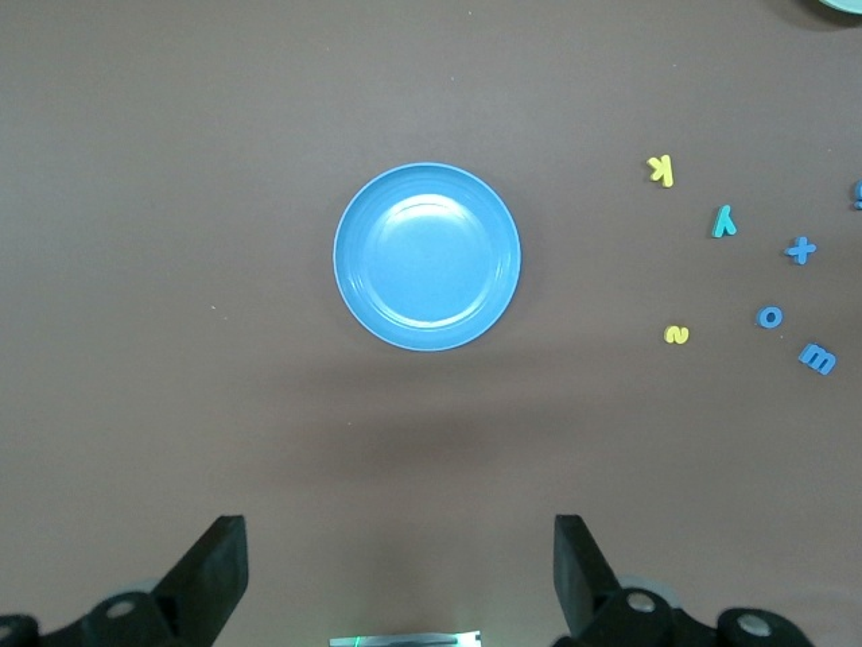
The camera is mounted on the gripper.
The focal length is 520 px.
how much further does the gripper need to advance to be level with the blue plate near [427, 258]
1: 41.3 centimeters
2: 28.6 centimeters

1

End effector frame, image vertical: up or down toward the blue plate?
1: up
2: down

1

